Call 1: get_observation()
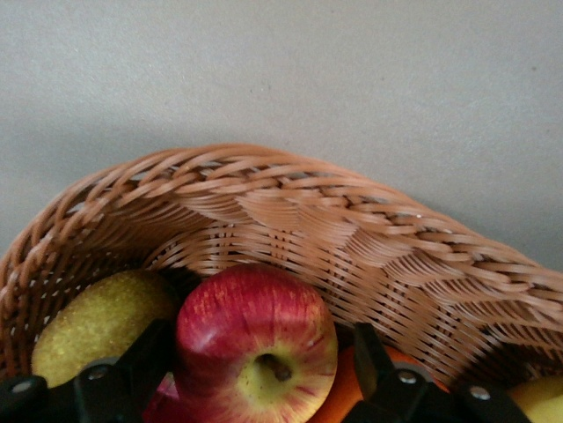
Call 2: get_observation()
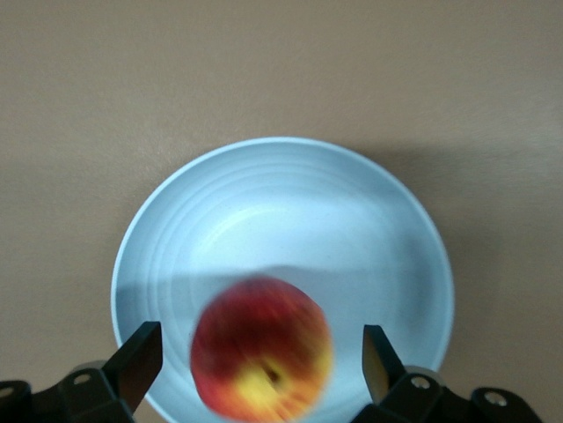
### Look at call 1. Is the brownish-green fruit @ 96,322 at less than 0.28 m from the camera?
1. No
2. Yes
2. Yes

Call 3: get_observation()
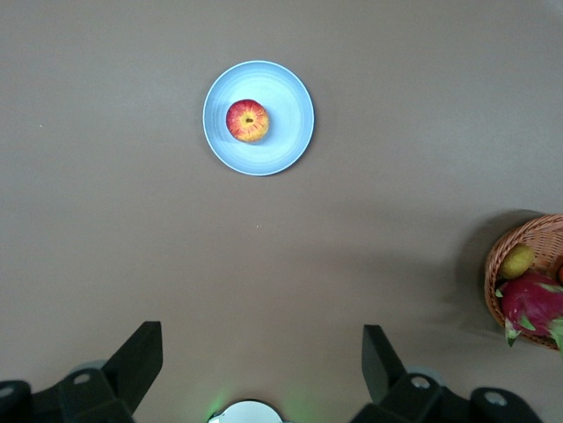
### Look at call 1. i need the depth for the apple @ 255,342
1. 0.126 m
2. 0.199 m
1. 0.126 m

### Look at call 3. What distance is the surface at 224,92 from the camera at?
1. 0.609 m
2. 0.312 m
1. 0.609 m

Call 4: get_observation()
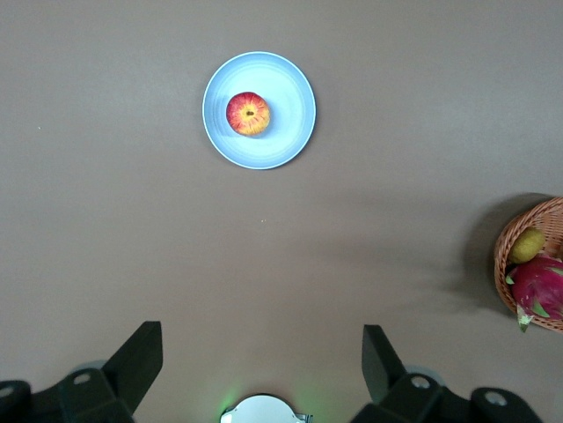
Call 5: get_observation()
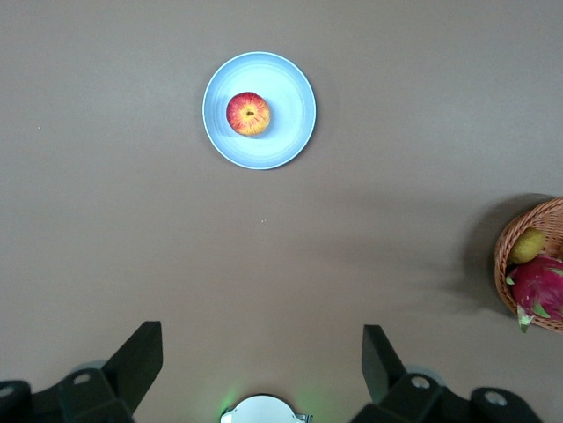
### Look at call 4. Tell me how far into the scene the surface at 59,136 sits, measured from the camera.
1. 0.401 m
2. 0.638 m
2. 0.638 m

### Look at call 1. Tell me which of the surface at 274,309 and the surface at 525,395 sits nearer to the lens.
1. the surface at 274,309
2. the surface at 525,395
1. the surface at 274,309

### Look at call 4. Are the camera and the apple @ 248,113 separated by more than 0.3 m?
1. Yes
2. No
1. Yes

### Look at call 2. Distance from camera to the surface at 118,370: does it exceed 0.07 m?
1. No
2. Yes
2. Yes

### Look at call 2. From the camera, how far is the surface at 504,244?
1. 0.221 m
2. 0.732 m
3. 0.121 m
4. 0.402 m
1. 0.221 m

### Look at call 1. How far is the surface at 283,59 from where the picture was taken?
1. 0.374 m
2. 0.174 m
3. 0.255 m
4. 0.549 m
2. 0.174 m

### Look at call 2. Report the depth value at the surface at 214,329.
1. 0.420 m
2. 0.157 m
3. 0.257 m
2. 0.157 m

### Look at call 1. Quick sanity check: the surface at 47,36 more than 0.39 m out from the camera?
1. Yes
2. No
2. No

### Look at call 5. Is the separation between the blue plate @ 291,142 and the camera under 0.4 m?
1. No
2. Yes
1. No

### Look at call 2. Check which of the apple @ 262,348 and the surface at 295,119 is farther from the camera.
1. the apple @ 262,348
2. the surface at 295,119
2. the surface at 295,119

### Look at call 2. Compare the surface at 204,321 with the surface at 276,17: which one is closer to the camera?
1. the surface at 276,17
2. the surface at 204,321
2. the surface at 204,321

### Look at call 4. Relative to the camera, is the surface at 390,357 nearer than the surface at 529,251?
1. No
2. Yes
2. Yes

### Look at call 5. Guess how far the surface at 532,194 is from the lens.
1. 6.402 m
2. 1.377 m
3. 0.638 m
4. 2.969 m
3. 0.638 m

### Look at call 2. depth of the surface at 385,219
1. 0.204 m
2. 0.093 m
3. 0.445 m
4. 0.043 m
1. 0.204 m

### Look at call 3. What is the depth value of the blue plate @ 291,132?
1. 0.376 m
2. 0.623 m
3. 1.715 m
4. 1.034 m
2. 0.623 m

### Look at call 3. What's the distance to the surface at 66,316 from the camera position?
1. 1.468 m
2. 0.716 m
2. 0.716 m

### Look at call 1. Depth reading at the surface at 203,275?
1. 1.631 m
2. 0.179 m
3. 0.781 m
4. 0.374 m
2. 0.179 m

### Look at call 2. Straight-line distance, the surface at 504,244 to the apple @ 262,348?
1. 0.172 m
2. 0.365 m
1. 0.172 m

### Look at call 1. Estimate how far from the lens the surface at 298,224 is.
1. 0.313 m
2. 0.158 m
2. 0.158 m

